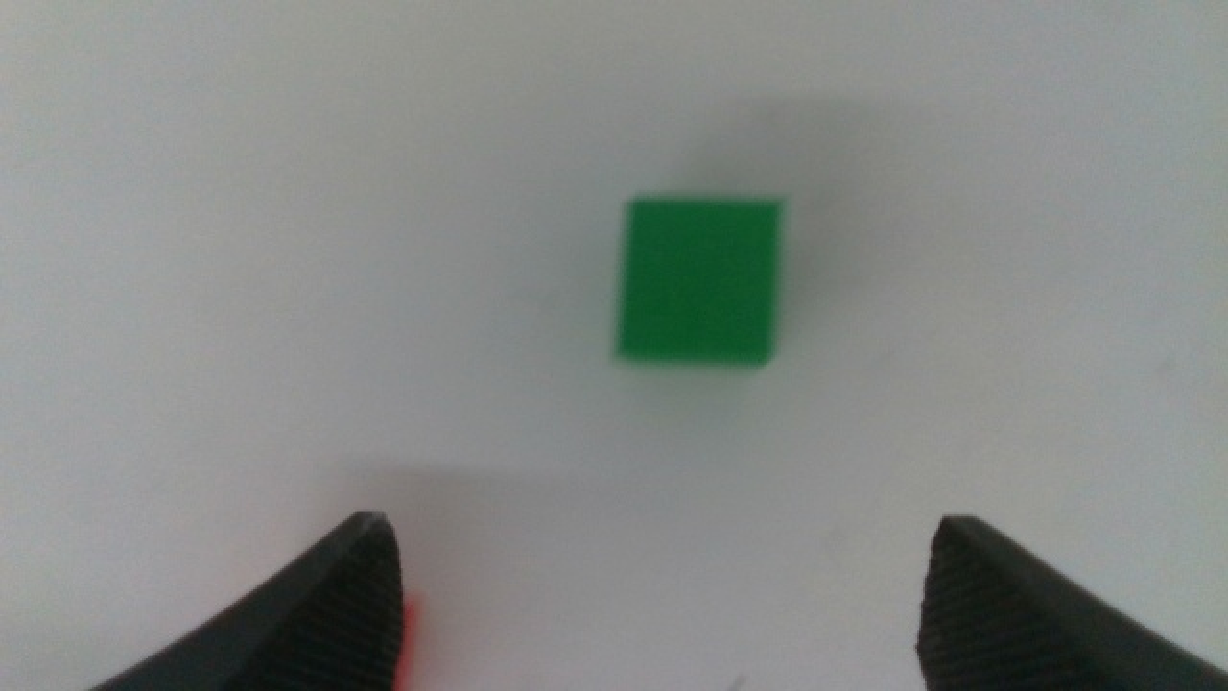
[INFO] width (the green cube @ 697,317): 4.7 centimetres
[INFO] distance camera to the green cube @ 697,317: 26.8 centimetres
